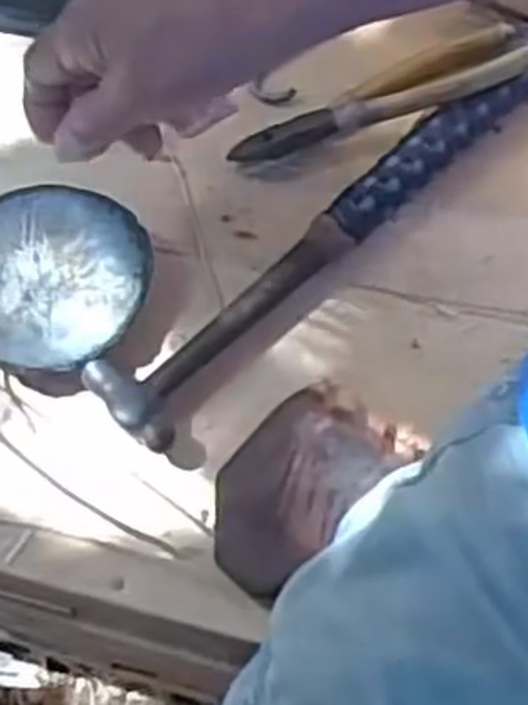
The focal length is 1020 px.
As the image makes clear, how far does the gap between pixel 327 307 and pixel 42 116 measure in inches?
6.38

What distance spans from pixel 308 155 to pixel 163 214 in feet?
0.266

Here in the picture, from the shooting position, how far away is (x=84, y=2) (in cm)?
40.1

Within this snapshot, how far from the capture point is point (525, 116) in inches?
20.96

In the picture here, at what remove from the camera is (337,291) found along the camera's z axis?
49.9cm

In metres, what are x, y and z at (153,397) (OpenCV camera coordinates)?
(-0.050, 0.019, 0.469)

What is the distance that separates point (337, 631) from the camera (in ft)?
1.245

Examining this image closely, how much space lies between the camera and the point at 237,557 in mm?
445

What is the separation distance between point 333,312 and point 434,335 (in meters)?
0.049

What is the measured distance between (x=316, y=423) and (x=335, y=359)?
3.7cm

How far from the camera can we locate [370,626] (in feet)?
1.208

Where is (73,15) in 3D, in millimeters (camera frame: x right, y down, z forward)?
(-78, -137, 400)

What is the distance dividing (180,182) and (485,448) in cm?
21.5

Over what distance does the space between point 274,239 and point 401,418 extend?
10.7 cm

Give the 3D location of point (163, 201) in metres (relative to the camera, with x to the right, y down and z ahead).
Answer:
(-0.051, -0.077, 0.516)

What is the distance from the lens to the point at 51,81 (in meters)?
0.422

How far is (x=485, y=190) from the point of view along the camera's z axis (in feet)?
1.706

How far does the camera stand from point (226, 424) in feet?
1.570
